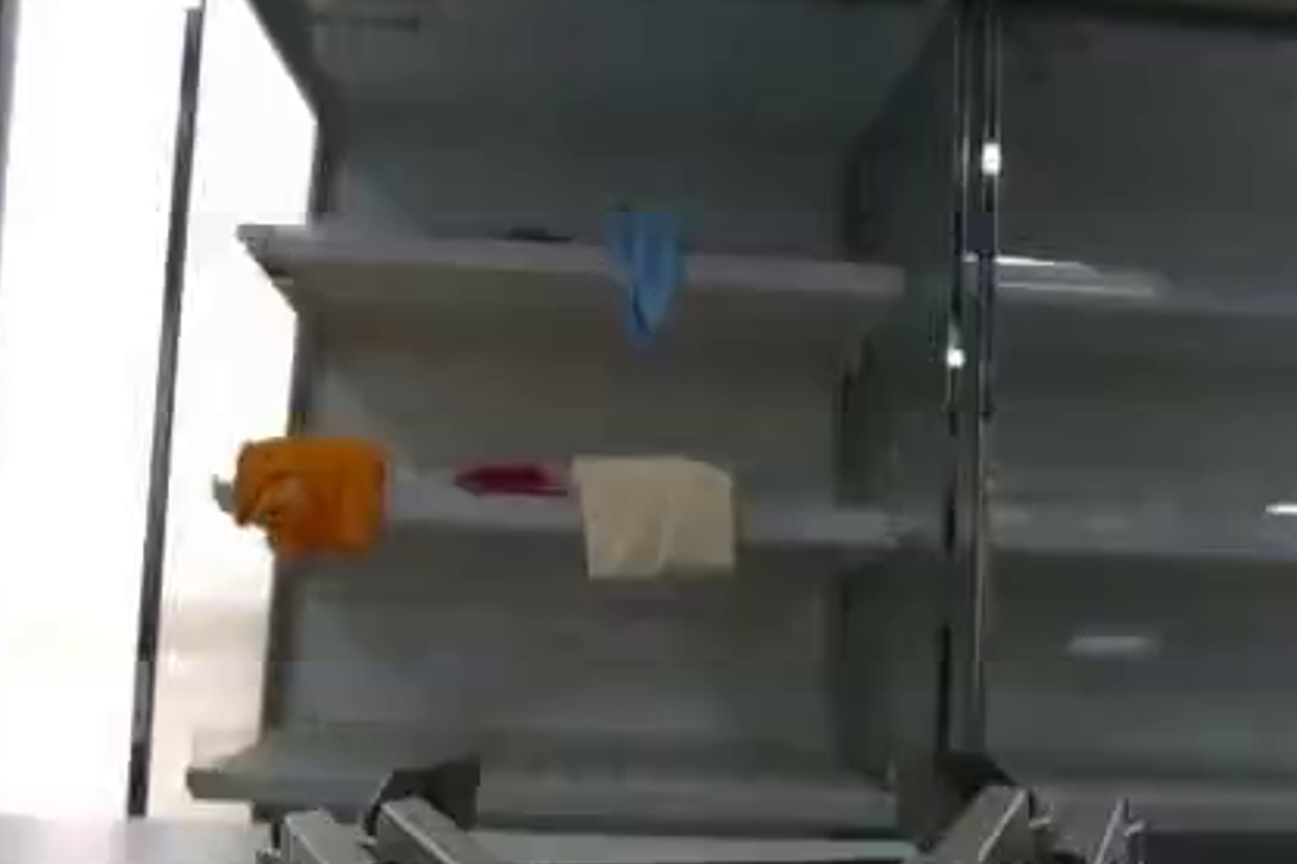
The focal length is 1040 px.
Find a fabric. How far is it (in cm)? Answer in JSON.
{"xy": [659, 509], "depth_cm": 132.3}
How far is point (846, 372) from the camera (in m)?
1.715
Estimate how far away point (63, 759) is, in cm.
184.8
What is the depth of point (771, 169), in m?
1.791
